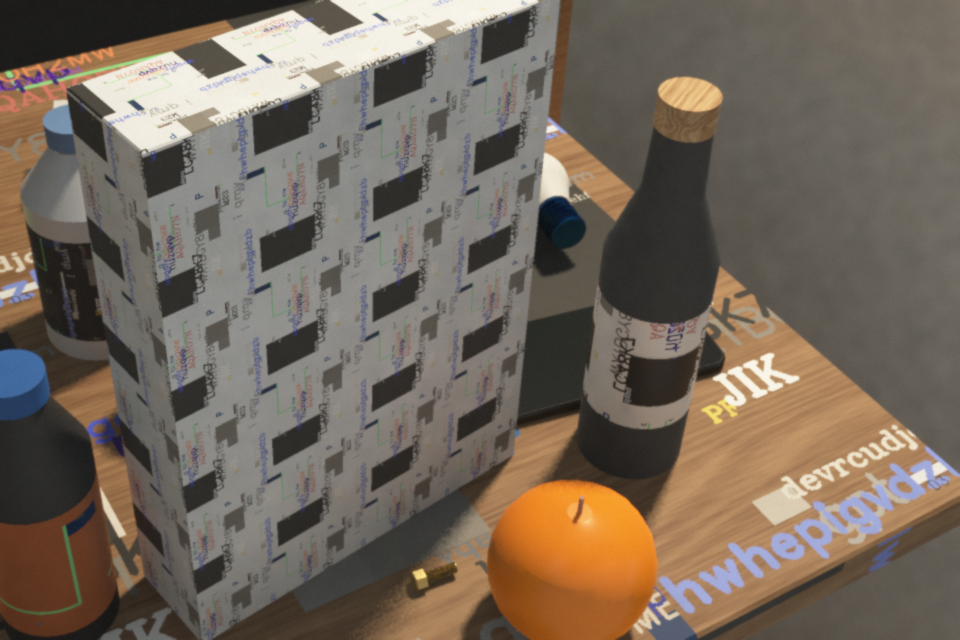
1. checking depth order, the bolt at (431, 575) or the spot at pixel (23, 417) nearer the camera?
The spot at pixel (23, 417)
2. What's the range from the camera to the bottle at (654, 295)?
Roughly 68.8 centimetres
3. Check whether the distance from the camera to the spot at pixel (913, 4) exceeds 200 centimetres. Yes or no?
No
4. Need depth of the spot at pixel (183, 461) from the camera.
Roughly 59.2 centimetres
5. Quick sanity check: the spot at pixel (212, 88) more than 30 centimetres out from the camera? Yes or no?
Yes
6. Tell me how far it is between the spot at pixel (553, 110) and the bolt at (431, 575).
Roughly 187.3 centimetres
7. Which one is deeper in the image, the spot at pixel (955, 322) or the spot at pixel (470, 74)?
The spot at pixel (955, 322)
